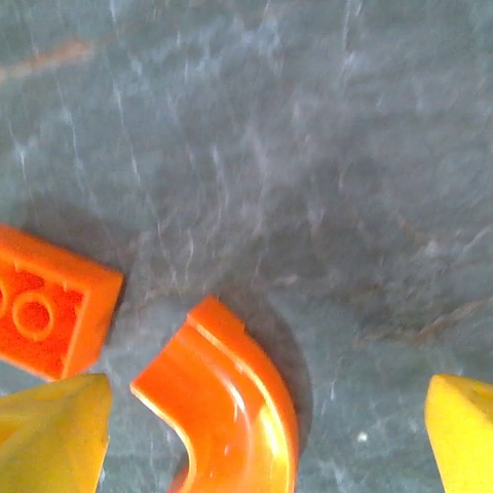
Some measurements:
[request] Compute the lateral displacement of the orange arch lego at (228, 410) from the center of the fingertips. [inches] Just the number. Count right as positive.
[reply] -0.5
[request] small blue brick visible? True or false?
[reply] False.
[request] Point to the orange square lego.
[reply] (28, 301)
